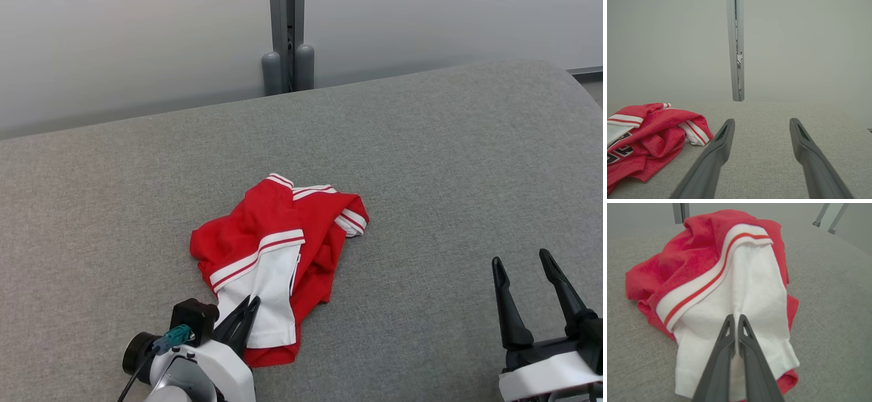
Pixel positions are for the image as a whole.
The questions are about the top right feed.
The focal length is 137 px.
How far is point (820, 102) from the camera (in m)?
0.80
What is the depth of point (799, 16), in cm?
61.4
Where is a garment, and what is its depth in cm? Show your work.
Location: (657, 129)
Endpoints: (616, 112), (654, 174)
Apparent size = sqrt((654 - 616)**2 + (174 - 112)**2) = 73 px
Real size ~ 11.3 cm
Depth = focal length * real size / apparent size = 137 * 11.3 / 73 = 21.2 cm
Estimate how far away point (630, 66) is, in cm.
67.6
